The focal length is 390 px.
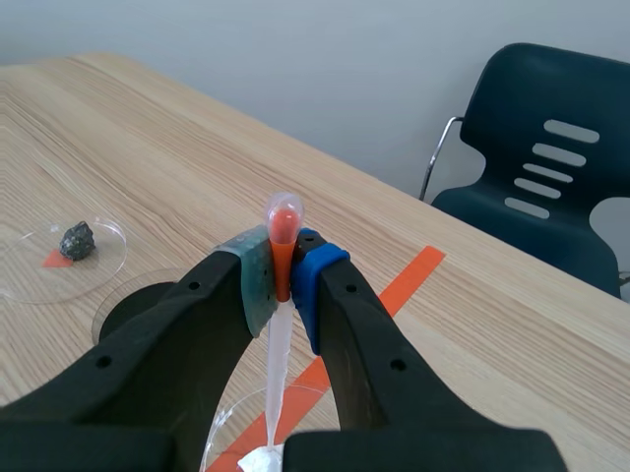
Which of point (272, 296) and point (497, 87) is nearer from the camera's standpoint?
point (272, 296)

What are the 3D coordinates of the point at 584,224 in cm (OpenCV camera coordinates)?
(63.2, -2.3, 91.4)

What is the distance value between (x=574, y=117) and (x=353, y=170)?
2.031 ft

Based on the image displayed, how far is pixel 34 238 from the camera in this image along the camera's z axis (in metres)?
0.32

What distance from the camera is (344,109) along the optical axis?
3.196 feet

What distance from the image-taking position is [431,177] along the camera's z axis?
3.578 feet

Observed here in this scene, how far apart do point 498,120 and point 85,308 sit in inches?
33.98

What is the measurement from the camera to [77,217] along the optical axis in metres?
0.34

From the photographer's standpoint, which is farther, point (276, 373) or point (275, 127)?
point (275, 127)

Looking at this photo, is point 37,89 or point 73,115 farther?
point 37,89

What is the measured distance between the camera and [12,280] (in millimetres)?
282

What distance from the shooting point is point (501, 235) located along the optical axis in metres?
0.90

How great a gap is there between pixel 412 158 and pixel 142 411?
1056 millimetres

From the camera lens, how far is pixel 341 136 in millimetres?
1024

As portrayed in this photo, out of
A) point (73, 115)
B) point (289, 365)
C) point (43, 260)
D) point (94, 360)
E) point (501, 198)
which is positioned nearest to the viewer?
point (94, 360)

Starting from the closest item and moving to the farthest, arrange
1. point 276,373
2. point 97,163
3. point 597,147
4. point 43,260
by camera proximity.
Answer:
point 276,373, point 43,260, point 97,163, point 597,147

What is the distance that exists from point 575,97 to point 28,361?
96.1 centimetres

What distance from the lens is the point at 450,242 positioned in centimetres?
37.3

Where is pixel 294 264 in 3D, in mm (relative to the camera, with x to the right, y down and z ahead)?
(-7, 8, 107)

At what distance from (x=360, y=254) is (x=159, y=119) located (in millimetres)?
340

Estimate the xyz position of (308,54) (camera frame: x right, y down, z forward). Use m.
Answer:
(-0.029, -0.417, 0.888)

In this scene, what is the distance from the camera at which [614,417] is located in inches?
9.89

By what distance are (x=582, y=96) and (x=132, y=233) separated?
2.861 feet
